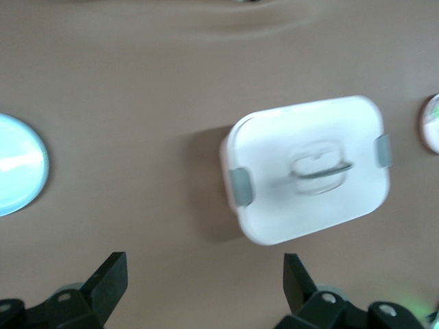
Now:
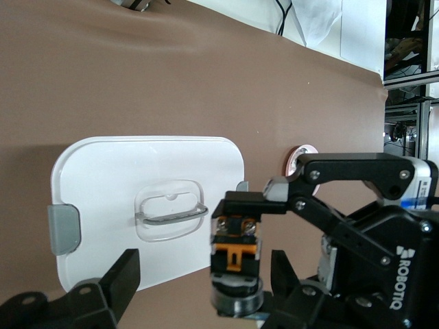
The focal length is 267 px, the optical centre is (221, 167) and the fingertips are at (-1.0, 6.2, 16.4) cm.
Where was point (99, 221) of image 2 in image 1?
[265, 179]
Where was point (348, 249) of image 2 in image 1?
out of view
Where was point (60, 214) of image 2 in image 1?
[239, 174]
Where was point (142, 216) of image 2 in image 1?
[295, 175]
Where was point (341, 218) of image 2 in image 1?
out of view
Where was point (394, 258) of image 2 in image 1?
out of view
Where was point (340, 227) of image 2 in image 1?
out of view
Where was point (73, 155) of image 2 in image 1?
[241, 129]
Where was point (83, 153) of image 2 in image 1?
[247, 127]
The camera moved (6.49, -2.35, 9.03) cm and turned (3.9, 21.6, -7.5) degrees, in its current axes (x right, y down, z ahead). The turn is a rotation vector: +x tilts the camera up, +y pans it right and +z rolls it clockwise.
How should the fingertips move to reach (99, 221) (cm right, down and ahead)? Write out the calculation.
Same point in image 1: (265, 179)
Lens distortion: small
Without the rotation = (265, 179) rotated by (-3.9, -21.6, 7.5) degrees = (160, 197)
Shift in x = 160 - 99 = 61 px
Pixels from centre = 160 - 221 = -61 px
Depth = (focal length · move right - pixels from centre · move ahead) / shift = (267 · 6.49 - (-61) · 9.03) / 61 = (1732.83 - (-550.83)) / 61 = 2283.66 / 61 = 37.4 cm
Right of the camera = (x - centre x) · depth / focal length = (99 - 221) · 37.4 / 267 = -17.1 cm
Down from the camera = (y - centre y) · depth / focal length = (221 - 167) · 37.4 / 267 = 7.6 cm
Offset = (right, down, depth) - fingertips = (-17.1, 7.6, 37.4) - (-1.0, 6.2, 16.4) = (-16.1, 1.4, 21.0) cm
Would closing now pinch that exact spot? no
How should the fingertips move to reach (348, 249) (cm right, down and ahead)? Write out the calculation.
Same point in image 1: out of view, so can't triangulate
Depth ≈ 16.5 cm
Right of the camera = (x - centre x) · depth / focal length = (348 - 221) · 16.5 / 267 = 7.8 cm
Down from the camera = (y - centre y) · depth / focal length = (249 - 167) · 16.5 / 267 = 5.1 cm
Offset = (right, down, depth) - fingertips = (7.8, 5.1, 16.5) - (-1.0, 6.2, 16.4) = (8.8, -1.1, 0.1) cm
Would closing now pinch that exact spot? no
